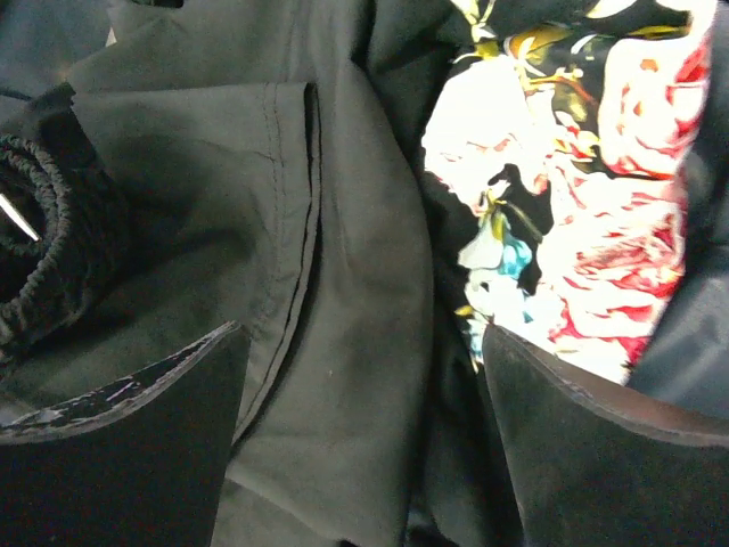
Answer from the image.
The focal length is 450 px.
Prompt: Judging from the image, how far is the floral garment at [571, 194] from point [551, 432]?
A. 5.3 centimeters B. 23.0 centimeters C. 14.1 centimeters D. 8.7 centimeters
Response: D

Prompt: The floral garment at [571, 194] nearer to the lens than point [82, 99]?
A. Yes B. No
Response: A

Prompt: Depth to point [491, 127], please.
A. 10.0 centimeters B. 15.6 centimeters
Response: B

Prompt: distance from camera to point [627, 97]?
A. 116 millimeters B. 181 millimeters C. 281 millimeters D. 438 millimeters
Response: A

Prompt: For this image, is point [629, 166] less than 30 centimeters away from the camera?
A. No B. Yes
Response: B

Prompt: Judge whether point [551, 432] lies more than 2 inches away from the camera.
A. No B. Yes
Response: B

